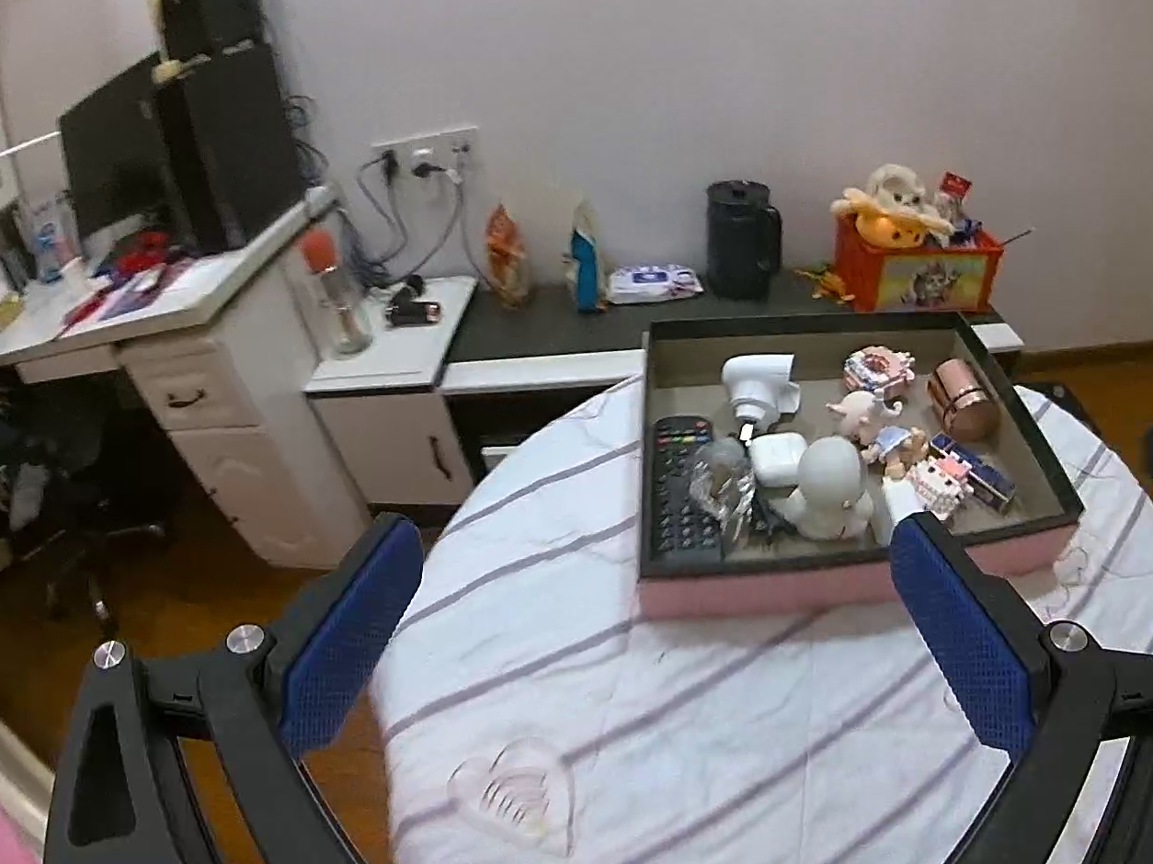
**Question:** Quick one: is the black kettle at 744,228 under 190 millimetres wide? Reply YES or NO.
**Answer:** YES

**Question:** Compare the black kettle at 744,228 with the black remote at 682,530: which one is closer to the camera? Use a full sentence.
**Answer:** Weighing the black kettle at 744,228 against the black remote at 682,530 for camera distance, the nearer is the black remote.

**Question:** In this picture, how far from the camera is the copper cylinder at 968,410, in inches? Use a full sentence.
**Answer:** Measured from the camera, the copper cylinder at 968,410 is 14.9 inches away.

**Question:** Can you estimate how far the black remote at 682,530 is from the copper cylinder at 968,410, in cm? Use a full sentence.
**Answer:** The copper cylinder at 968,410 and the black remote at 682,530 are 23.3 centimetres apart.

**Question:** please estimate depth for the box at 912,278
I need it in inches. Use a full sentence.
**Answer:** The z-distance from the camera to the box at 912,278 is 41.4 inches.

